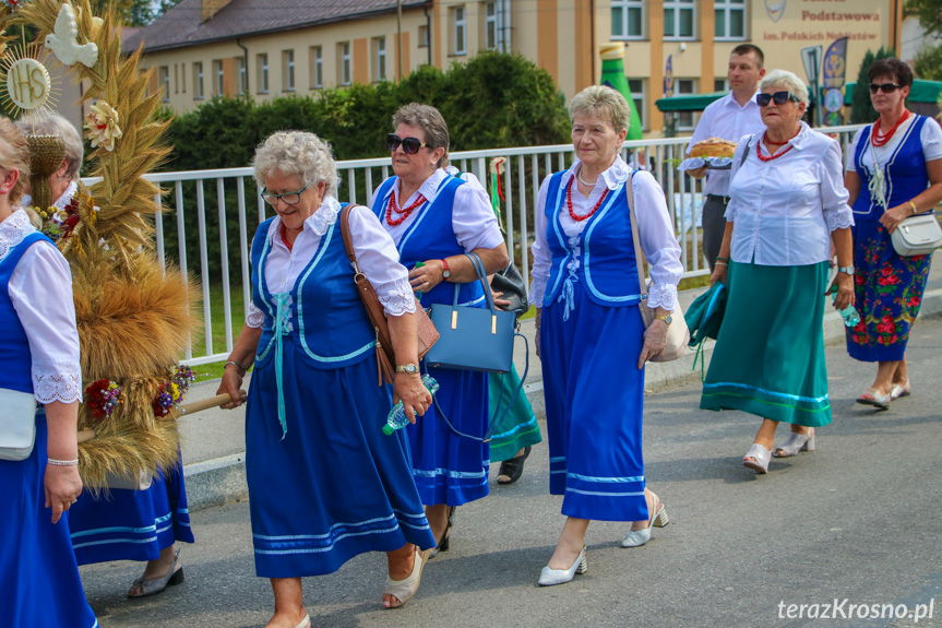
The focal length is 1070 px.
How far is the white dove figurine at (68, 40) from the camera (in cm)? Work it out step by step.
Edge pixels: (58, 12), (93, 66)
Actual size: about 20.5 cm
Apparent size = sqrt((93 - 58)^2 + (66 - 12)^2) = 64 px
Depth = focal length * actual size / apparent size = 1070 * 20.5 / 64 = 342.7 cm
